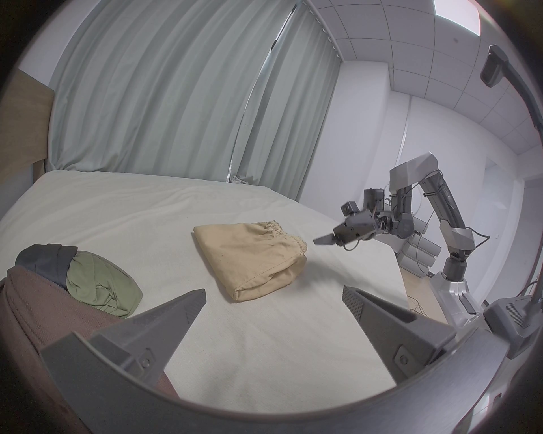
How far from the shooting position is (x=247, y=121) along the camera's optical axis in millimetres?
1175

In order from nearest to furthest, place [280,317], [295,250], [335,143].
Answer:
[280,317] < [295,250] < [335,143]

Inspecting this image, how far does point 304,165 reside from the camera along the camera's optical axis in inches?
81.80

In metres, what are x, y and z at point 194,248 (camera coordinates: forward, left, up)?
(0.329, 0.187, -0.076)

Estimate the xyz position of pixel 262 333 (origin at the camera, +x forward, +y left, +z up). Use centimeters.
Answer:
(19.5, 1.4, -18.5)

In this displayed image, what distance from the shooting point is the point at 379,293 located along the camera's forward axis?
0.360 meters

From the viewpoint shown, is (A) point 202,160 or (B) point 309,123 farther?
(B) point 309,123

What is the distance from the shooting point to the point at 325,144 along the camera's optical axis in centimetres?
203.0

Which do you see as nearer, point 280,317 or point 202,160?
point 280,317

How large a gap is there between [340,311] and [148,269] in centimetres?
41.0

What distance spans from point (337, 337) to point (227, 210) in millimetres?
599

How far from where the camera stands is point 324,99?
5.706 ft

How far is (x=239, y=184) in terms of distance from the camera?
1.393m

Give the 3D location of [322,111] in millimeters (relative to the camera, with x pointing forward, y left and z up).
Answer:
(1835, -764, 1589)

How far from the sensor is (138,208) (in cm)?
38.2

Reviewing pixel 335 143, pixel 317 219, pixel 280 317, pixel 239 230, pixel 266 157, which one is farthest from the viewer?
pixel 335 143

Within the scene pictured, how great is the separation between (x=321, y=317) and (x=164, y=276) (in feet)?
1.034

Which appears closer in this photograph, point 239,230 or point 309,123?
point 239,230

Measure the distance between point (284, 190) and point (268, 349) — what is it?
1.933 m

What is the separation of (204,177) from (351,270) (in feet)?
4.066

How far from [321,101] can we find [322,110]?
13.7 cm

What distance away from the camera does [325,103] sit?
1.798m

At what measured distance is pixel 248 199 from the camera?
953 mm
